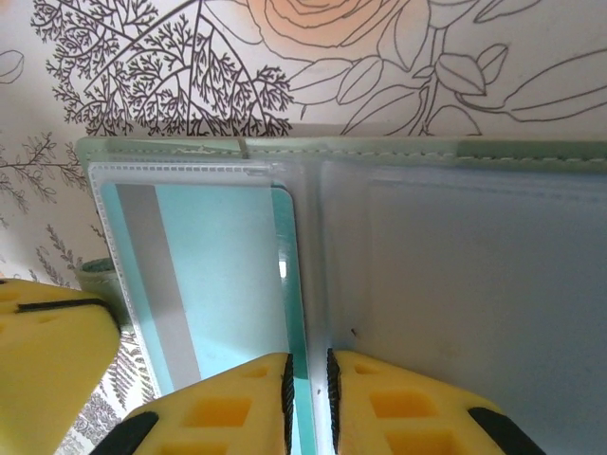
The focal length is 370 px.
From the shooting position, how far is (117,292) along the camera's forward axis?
0.114m

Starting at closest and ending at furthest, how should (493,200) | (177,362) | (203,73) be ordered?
(493,200) → (203,73) → (177,362)

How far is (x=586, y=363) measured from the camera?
6.5 cm

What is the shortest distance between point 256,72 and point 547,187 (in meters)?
0.059

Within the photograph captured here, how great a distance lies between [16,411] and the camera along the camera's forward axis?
81mm

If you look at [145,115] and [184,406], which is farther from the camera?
[145,115]

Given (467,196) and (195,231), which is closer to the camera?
(467,196)

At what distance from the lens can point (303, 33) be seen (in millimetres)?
71

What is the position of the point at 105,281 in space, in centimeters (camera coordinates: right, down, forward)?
(-6.2, 1.7, 11.4)

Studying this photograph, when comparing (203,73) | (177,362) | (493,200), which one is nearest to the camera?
(493,200)

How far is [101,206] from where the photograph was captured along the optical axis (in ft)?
0.322

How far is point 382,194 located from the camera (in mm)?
70

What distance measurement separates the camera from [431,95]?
65 mm

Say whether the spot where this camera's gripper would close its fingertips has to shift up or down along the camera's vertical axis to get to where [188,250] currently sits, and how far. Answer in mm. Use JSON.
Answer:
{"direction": "up", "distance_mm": 30}

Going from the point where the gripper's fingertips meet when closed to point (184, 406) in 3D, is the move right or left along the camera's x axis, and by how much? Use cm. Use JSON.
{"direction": "left", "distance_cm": 2.3}

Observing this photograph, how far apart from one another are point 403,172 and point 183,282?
0.212 ft

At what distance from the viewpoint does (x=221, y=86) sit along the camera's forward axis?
0.273ft

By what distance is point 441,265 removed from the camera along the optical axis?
70 mm

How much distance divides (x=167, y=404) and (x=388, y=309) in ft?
0.154

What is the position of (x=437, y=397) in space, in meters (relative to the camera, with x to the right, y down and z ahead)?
(0.024, 0.031, 0.067)

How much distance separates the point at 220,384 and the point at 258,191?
4.0 cm

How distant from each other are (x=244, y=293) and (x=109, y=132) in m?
0.062

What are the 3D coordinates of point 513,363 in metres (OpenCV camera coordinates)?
(0.040, 0.027, 0.071)

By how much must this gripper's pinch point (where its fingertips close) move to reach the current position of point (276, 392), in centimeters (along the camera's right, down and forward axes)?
(-0.7, -0.4, -2.3)

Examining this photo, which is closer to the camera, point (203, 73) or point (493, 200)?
point (493, 200)

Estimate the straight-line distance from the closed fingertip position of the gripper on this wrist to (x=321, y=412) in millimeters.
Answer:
16

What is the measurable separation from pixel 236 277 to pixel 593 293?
7.2cm
